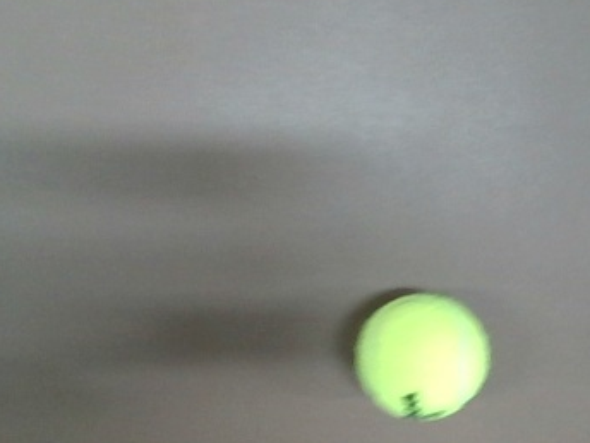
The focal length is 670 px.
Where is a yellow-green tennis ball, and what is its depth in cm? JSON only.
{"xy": [422, 347], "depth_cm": 33.4}
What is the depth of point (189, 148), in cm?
35.6
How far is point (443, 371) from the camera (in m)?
0.33
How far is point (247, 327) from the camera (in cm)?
37.9
